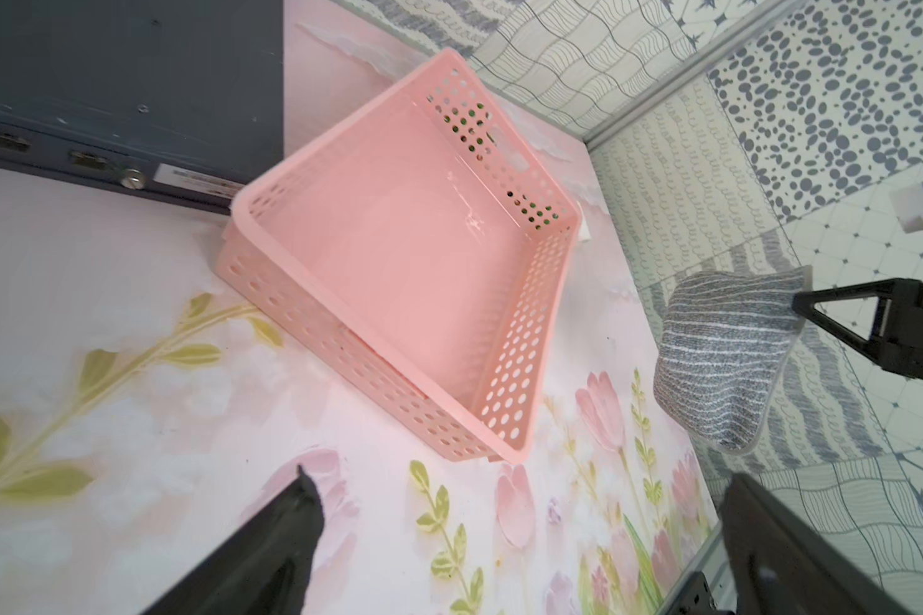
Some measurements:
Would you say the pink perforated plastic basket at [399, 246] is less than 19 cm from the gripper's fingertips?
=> No
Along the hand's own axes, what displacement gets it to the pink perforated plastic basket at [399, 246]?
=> Left by 12.2 cm, down by 8.5 cm, forward by 31.3 cm
